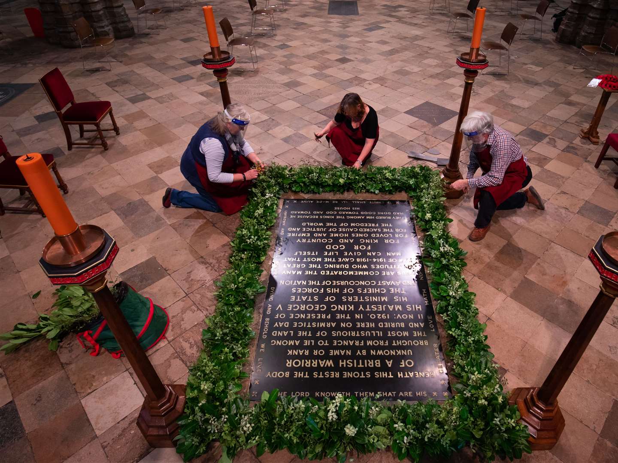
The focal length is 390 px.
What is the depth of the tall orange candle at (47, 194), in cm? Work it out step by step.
Endpoints: (26, 154), (69, 235)
Actual span ~ 44.1 cm
Span in the image = sqrt((69 - 26)**2 + (235 - 154)**2) = 92 px
Depth = focal length * actual span / span in the image = 390 * 44.1 / 92 = 186.9 cm
